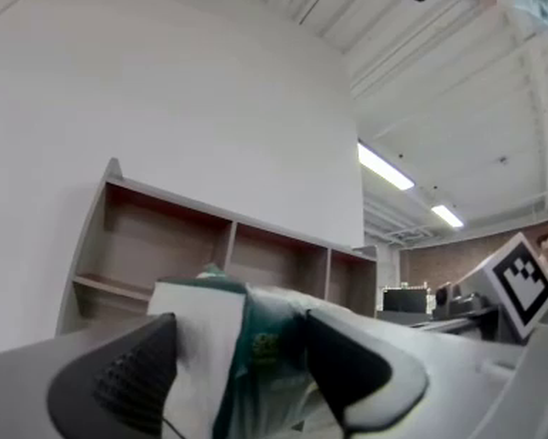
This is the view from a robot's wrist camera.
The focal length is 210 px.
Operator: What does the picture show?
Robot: A gripper holds a blurry green and white package in front of a shelf unit with open compartments.
Operator: The spot at pixel x=285, y=167 is how far from the camera in millimetres?
Robot: ~804 millimetres.
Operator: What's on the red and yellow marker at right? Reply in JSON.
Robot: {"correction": "the marker is black and white, not red and yellow", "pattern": "blocky white squares on black"}
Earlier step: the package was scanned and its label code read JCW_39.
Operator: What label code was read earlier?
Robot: The label code read earlier was JCW_39.
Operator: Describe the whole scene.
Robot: A gripper with dark fingertips holds a green and white package in a room with plain white walls. Behind it is a grey shelf unit with empty-looking brown compartments. To the right are a black-and-white marker, some dark equipment and ceiling lights that are switched on.
